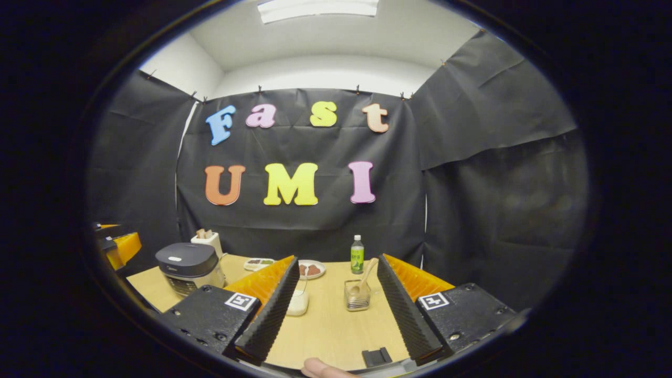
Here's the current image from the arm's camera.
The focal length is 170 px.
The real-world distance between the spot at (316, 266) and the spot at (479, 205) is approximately 91 cm.
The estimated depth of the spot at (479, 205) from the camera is 61 cm.
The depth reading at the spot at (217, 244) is 74 cm.
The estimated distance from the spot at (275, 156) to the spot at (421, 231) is 119 cm.
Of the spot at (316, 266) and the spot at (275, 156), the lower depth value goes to the spot at (316, 266).
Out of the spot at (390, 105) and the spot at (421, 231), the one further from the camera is the spot at (390, 105).
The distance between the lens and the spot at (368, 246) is 104 cm.
